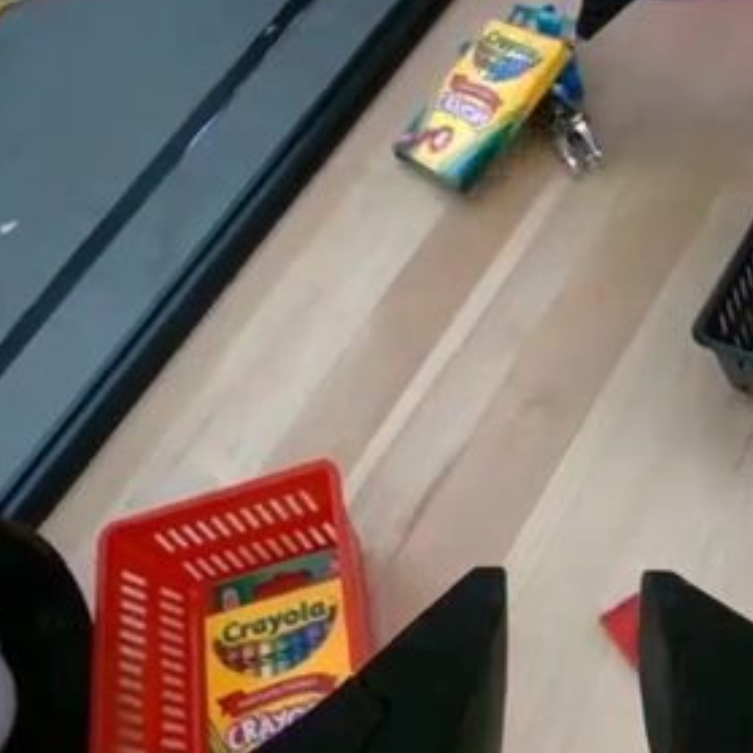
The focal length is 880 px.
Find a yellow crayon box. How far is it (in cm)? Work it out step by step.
Location: (497, 82)
Edges: (430, 173), (535, 33)
Size in the image = sqrt((535 - 430)^2 + (173 - 33)^2) = 175 px
Actual size ≈ 10.2 cm
Distance from the camera = focal length * actual size / size in the image = 880 * 10.2 / 175 = 51.3 cm
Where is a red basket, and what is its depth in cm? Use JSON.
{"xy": [271, 522], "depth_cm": 39.3}
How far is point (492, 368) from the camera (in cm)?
45.3
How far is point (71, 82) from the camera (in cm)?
225.5
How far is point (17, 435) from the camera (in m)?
1.69
